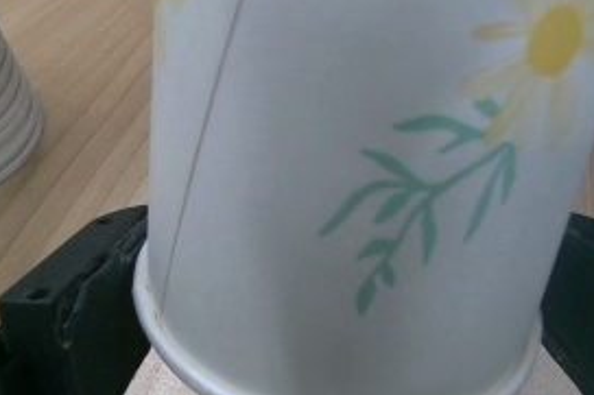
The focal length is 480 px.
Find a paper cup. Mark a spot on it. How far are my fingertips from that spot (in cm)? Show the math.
Where the fingertips would meet: at (356, 248), depth ≈ 11.2 cm
Paper cup: at (381, 105), depth ≈ 5.0 cm
Ahead = object depth - fingertip depth = 5.0 - 11.2 = -6.2 cm
Right of the fingertips ≈ -0.3 cm
Down from the fingertips ≈ -1.6 cm
Total distance = √(ahead² + right² + down²) = √((-6.2)² + (-0.3)² + (-1.6)²) = 6.4 cm
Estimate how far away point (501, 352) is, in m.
0.069
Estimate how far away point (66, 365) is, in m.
0.069
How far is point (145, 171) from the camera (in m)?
0.173
